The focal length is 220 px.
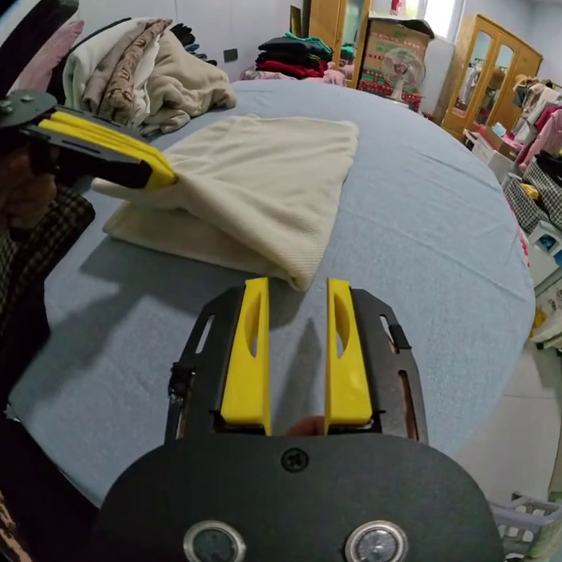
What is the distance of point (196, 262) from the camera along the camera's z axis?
0.763 feet

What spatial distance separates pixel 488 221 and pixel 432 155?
8.32 inches

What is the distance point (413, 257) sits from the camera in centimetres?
23.3

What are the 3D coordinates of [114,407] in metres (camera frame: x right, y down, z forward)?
(-0.157, 0.113, 0.153)

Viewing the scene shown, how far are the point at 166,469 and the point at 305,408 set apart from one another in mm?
138

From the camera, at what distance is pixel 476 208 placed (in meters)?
0.290

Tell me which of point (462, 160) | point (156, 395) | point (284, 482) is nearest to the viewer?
point (284, 482)

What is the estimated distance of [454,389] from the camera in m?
0.154

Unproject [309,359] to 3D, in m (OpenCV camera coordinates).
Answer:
(0.024, 0.065, 0.178)

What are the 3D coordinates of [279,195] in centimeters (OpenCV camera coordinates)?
(-0.3, -10.1, 25.3)

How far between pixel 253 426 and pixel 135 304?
8.18 inches

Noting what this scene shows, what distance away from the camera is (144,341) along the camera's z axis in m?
0.186

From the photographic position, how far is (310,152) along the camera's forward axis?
328 mm

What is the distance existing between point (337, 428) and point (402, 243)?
24.6 cm

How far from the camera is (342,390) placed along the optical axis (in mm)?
65

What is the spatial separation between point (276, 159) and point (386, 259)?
214 millimetres

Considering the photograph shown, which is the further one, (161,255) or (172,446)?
(161,255)

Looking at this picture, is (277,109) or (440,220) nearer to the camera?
(440,220)

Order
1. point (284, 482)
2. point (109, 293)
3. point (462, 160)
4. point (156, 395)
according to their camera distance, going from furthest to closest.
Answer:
point (462, 160), point (109, 293), point (156, 395), point (284, 482)

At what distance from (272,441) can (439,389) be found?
192 mm

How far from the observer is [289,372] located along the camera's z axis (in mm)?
173

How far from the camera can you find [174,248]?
0.759 ft
